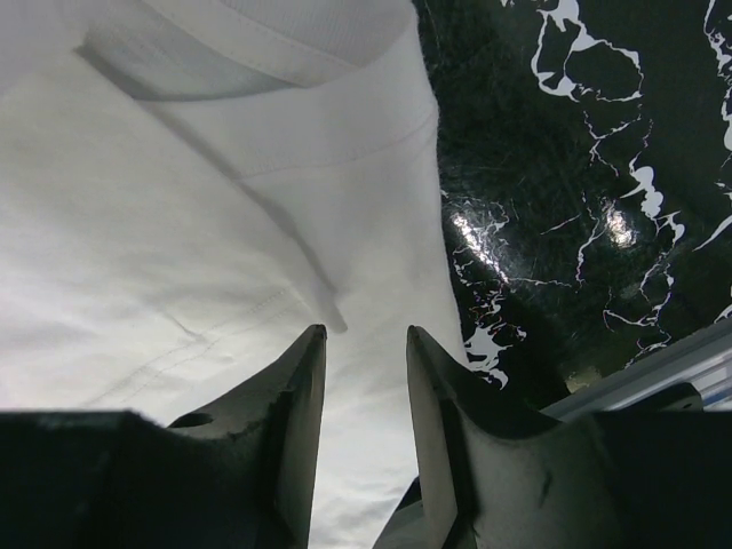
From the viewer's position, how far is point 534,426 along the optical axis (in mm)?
70

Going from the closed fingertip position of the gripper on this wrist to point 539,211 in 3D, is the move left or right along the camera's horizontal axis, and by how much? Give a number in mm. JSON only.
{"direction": "right", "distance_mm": 63}

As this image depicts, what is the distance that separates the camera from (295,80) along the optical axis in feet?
0.374

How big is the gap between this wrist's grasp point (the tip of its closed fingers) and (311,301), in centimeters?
2.9

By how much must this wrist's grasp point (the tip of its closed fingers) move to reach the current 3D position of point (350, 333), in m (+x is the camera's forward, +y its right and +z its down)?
(0.033, -0.006, 0.003)

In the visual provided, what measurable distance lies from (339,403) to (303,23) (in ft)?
0.523

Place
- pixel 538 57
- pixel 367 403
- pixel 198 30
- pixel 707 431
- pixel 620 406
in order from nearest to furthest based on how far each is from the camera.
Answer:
1. pixel 707 431
2. pixel 198 30
3. pixel 538 57
4. pixel 367 403
5. pixel 620 406

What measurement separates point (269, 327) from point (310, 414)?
0.206 ft

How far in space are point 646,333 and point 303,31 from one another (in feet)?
0.743

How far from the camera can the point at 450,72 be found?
0.397 feet

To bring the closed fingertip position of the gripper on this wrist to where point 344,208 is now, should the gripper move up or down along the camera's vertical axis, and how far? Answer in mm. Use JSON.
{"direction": "up", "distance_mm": 42}

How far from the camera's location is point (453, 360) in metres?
0.113

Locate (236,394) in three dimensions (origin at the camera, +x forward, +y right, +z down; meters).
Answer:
(0.091, -0.027, 0.023)

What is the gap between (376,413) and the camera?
22.5cm

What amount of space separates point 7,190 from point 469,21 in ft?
0.410

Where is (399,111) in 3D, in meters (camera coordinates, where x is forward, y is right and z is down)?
(0.125, 0.008, -0.047)

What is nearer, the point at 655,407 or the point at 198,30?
the point at 198,30

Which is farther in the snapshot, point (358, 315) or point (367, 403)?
point (367, 403)

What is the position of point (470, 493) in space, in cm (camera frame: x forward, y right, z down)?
(6.1, 1.4, 2.9)

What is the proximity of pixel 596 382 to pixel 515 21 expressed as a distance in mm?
218

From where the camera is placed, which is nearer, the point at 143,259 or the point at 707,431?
the point at 707,431

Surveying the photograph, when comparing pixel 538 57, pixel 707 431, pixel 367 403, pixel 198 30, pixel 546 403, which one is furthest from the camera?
pixel 546 403

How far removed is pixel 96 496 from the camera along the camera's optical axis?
0.032 meters

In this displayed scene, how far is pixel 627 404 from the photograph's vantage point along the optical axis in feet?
0.956

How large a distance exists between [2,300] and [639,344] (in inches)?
11.11

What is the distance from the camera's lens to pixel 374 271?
0.165 metres

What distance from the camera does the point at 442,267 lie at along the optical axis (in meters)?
0.169
